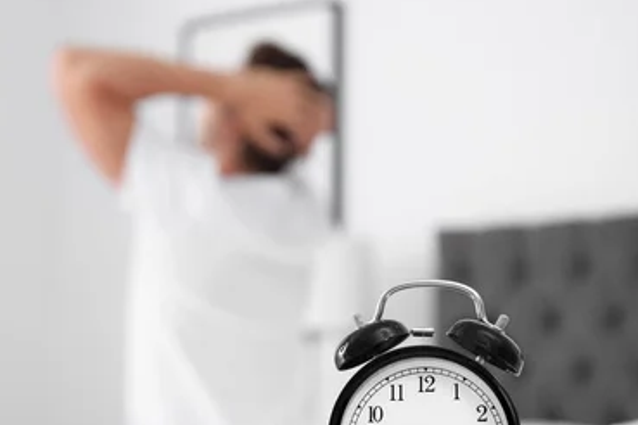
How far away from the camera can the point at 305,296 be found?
2710 millimetres

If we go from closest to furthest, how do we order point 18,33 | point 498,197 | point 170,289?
point 170,289 < point 498,197 < point 18,33

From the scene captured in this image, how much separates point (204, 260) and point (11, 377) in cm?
137

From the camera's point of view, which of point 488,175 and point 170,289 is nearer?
point 170,289

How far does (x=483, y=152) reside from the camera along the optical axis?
9.62ft

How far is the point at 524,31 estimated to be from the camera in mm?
2879

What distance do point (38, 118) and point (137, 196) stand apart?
1.32m

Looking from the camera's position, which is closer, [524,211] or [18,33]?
[524,211]

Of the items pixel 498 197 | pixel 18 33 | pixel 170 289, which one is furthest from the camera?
pixel 18 33

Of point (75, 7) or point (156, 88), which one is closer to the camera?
point (156, 88)

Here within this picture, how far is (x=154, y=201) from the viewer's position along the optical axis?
2.51 metres

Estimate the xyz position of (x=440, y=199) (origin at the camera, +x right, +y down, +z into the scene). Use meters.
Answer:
(0.31, -0.03, 2.99)

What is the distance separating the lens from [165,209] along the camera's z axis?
98.5 inches

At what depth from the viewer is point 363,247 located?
2.65 meters

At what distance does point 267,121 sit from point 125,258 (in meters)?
0.87

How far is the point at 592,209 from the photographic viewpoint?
9.09 feet

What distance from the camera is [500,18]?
2916 millimetres

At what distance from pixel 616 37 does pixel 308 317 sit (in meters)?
0.99

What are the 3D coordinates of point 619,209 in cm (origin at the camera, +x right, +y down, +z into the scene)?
(70, -1, 273)

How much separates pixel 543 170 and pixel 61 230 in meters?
1.66

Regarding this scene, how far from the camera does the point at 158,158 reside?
2591 mm

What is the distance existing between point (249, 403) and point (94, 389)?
126 centimetres

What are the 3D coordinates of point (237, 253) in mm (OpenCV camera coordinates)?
(-182, 91, 2561)
